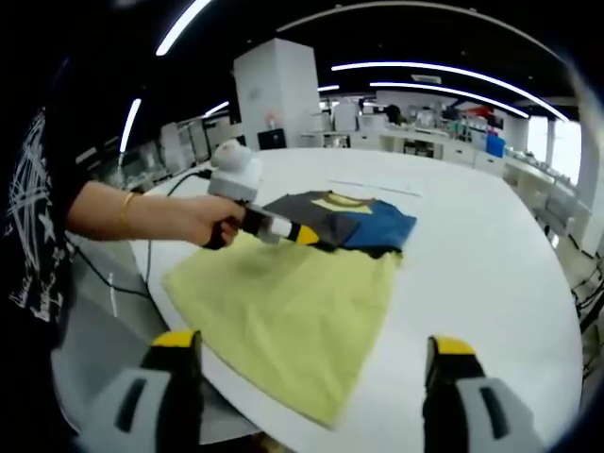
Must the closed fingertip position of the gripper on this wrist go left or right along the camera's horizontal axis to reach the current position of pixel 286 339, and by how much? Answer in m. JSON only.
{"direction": "left", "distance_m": 0.039}

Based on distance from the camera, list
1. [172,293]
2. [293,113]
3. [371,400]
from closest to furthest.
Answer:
[371,400] → [172,293] → [293,113]

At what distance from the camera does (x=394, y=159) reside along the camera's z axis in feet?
2.620

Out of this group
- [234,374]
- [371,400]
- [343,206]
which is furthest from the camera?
[343,206]

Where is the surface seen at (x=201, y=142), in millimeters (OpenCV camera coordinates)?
(-3087, -2889, 4460)

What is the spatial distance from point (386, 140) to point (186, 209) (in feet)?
9.076

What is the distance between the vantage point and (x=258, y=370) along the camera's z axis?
0.176m

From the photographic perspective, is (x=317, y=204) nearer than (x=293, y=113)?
Yes

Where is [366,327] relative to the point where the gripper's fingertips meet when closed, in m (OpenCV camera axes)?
(0.051, 0.038, 0.073)

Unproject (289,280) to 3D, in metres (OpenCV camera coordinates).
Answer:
(-0.030, 0.052, 0.277)

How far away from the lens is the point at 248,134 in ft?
9.201

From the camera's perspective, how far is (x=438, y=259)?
26.1cm

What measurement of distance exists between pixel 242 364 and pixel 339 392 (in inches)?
4.27

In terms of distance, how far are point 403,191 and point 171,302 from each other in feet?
1.956

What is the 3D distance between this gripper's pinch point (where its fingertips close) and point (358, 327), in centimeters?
9.4

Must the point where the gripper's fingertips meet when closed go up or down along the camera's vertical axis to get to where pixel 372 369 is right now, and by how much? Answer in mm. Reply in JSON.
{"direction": "down", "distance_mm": 68}

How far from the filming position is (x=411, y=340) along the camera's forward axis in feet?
0.579

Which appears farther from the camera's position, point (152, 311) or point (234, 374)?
point (152, 311)

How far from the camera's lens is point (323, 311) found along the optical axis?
228 mm

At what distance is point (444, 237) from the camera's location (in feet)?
0.987

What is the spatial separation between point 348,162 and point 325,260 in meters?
0.615

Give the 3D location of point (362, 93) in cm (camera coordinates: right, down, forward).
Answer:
(151.1, -436.7, 441.7)

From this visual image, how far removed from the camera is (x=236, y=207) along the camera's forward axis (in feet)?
0.796

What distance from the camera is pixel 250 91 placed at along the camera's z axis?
7.781 ft

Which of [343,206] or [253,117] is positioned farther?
[253,117]

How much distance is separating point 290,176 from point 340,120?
207.5 centimetres

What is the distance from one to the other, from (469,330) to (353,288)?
16.4 cm
